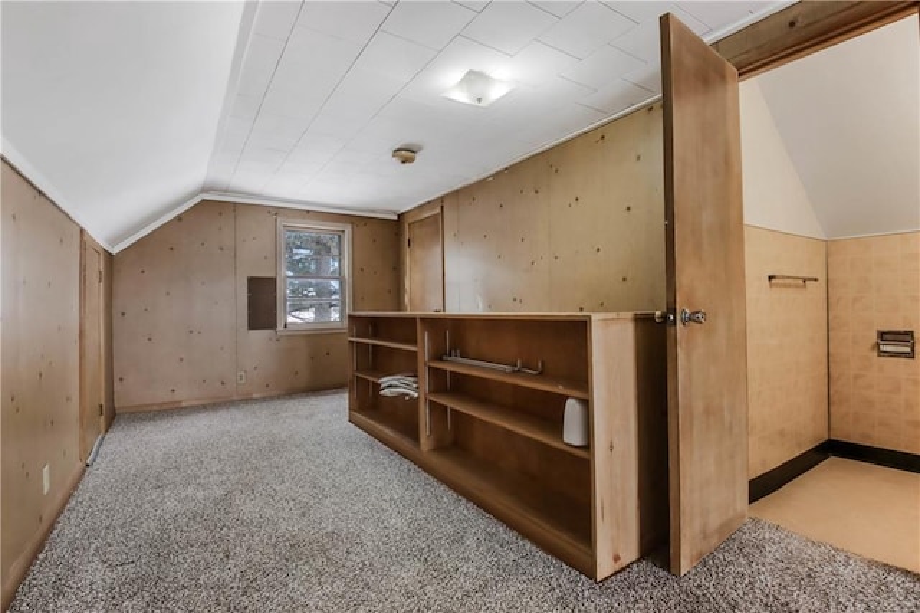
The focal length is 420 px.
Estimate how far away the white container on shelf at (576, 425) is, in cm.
169.3
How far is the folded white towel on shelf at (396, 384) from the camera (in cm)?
306.1
